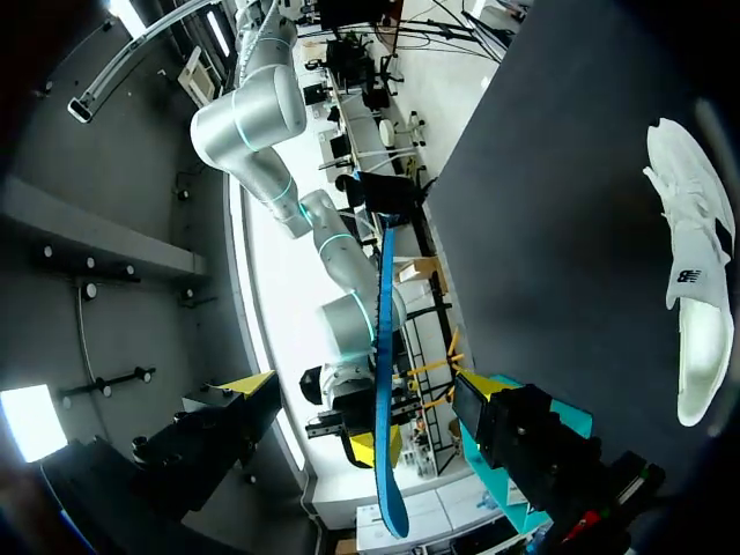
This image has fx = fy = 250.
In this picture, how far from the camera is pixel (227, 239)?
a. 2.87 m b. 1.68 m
a. 2.87 m
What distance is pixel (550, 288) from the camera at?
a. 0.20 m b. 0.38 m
b. 0.38 m
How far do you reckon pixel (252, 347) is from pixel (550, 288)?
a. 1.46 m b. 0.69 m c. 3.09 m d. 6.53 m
c. 3.09 m
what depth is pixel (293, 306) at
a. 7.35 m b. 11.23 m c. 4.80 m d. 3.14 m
d. 3.14 m
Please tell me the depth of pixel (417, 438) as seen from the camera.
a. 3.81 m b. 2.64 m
b. 2.64 m
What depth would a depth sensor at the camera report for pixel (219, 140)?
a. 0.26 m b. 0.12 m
a. 0.26 m
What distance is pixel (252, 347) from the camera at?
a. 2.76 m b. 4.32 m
a. 2.76 m
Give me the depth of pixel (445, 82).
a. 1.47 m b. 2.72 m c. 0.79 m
a. 1.47 m
